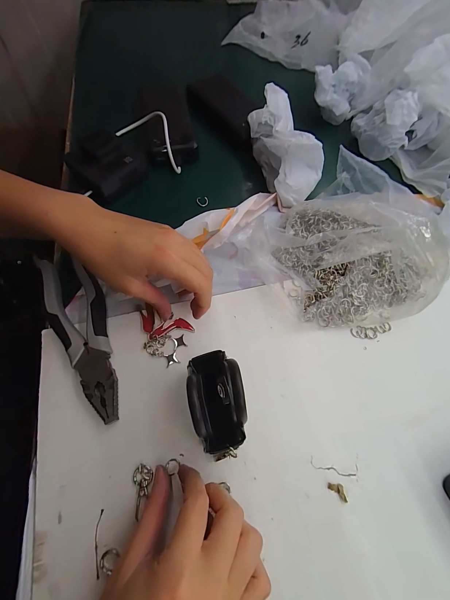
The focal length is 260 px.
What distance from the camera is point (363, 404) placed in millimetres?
254

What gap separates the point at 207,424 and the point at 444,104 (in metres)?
0.440

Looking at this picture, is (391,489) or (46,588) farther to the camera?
(391,489)

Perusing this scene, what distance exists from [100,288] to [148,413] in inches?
5.52

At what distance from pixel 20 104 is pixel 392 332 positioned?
3.806ft

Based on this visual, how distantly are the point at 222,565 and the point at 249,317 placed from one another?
0.635 feet

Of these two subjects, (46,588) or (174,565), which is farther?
(46,588)

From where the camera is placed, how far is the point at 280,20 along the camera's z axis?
1.643 ft

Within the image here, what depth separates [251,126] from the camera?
1.153 feet

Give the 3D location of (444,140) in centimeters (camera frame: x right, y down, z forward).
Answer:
(31.2, -22.7, 36.5)

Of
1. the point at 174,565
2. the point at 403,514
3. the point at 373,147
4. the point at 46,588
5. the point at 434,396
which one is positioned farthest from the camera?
the point at 373,147

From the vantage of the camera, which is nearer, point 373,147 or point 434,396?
point 434,396

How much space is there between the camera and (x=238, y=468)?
223 millimetres

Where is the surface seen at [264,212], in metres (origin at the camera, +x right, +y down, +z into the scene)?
(0.050, -0.110, 0.323)

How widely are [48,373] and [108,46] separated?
2.651ft

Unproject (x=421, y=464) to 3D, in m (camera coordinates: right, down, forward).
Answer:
(0.176, 0.148, 0.230)

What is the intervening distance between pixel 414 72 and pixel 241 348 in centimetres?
39.6

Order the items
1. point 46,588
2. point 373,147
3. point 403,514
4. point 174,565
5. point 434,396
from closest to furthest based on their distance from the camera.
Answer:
point 174,565 < point 46,588 < point 403,514 < point 434,396 < point 373,147

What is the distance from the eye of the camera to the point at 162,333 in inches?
10.50

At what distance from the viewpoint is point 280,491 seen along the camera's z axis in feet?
0.719

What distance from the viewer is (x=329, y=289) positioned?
28.0 cm

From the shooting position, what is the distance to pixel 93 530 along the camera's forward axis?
203 millimetres

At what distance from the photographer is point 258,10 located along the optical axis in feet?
1.708
